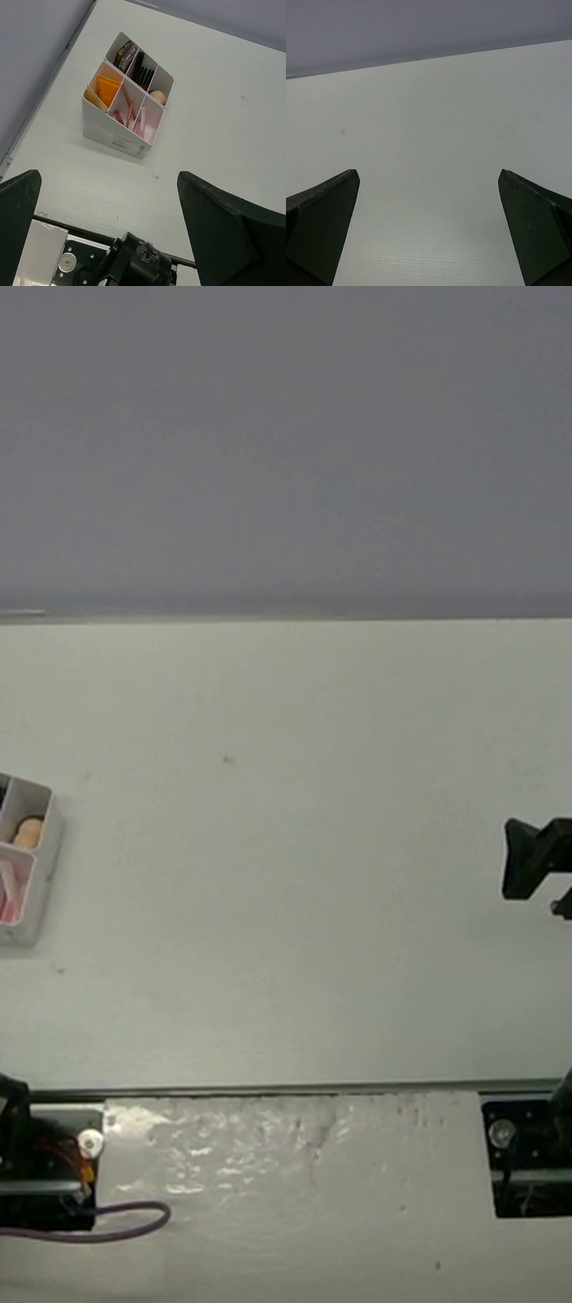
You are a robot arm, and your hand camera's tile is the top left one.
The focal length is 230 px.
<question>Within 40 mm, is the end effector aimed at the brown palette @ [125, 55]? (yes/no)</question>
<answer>No</answer>
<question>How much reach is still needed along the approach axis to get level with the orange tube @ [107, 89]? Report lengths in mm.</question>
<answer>280 mm</answer>
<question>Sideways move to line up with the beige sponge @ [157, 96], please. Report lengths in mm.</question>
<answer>Right: 88 mm</answer>
